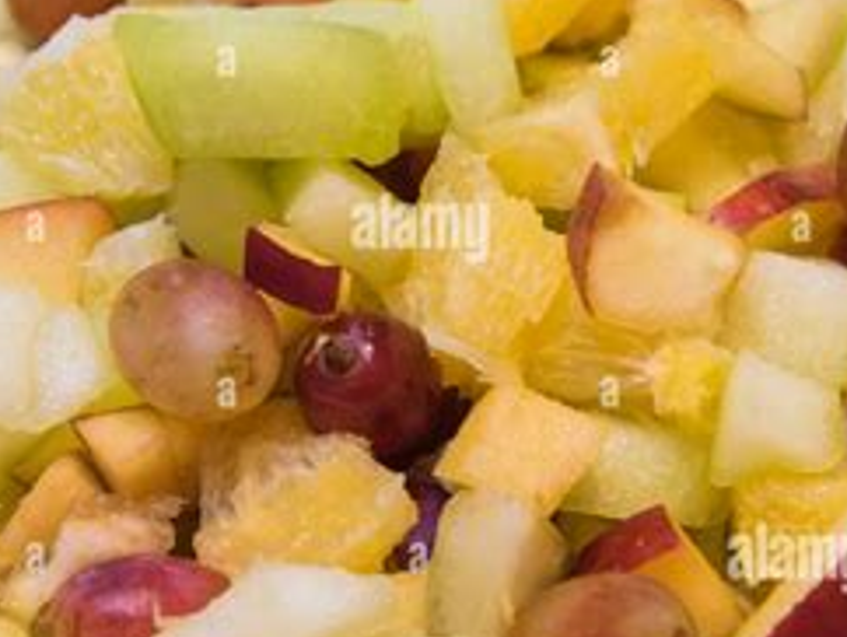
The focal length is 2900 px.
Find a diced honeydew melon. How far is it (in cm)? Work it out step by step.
Pixel: (264, 85)
Opposite edges: (127, 61), (407, 106)
Span in the image = √((407 - 127)² + (106 - 61)²) = 284 px
Real span ≈ 3.6 cm
Depth = focal length × real span / span in the image = 2900 × 3.6 / 284 = 36.8 cm
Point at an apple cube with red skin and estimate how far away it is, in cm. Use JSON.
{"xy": [820, 628], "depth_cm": 32.9}
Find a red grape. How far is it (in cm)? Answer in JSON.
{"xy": [117, 614], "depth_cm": 33.1}
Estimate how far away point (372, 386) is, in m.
0.344
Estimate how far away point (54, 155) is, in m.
0.376
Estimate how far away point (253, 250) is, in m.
0.359
